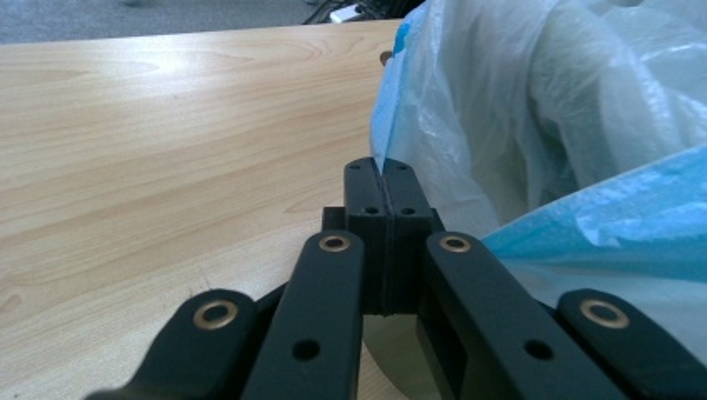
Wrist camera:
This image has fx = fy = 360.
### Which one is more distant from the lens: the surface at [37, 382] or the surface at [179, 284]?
The surface at [179, 284]

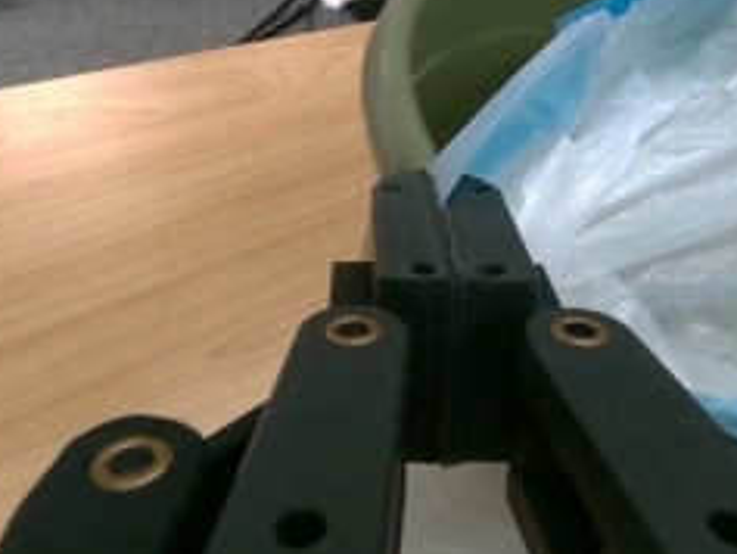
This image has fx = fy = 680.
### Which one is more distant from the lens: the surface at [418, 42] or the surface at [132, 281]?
The surface at [132, 281]

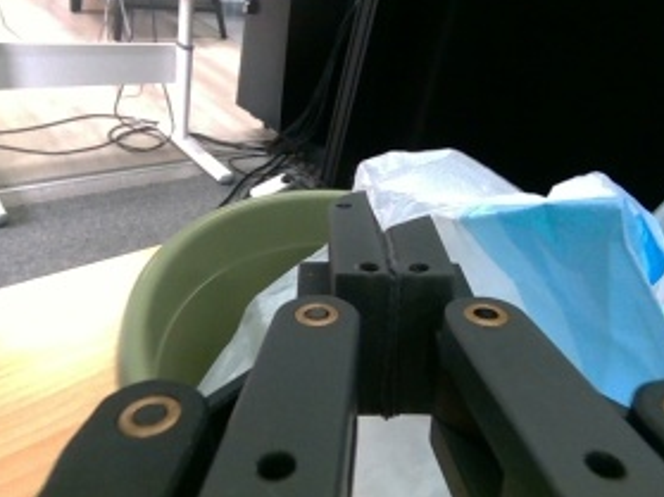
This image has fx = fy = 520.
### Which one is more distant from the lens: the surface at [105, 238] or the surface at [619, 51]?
The surface at [105, 238]

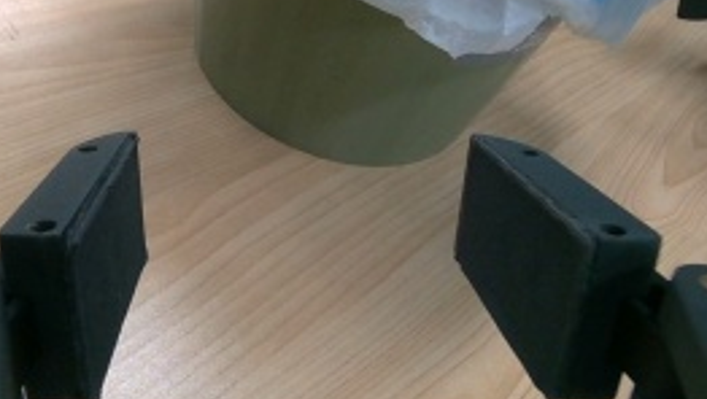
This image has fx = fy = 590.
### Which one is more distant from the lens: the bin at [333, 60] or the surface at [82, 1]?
The surface at [82, 1]

